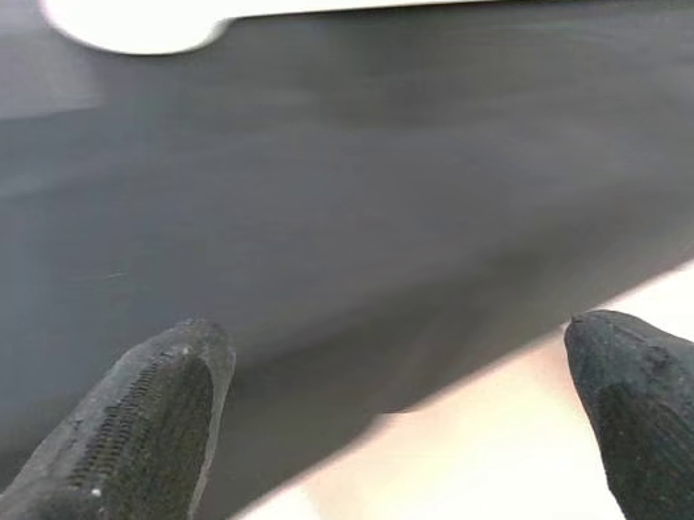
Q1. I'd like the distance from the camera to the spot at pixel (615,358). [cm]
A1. 8.2 cm

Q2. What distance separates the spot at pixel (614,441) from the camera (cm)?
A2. 8.2 cm

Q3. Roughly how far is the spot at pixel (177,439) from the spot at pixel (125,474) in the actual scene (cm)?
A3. 1.2 cm

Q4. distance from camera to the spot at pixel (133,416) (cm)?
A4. 6.7 cm

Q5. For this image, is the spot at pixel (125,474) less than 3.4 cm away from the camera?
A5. no

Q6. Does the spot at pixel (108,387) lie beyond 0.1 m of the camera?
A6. no

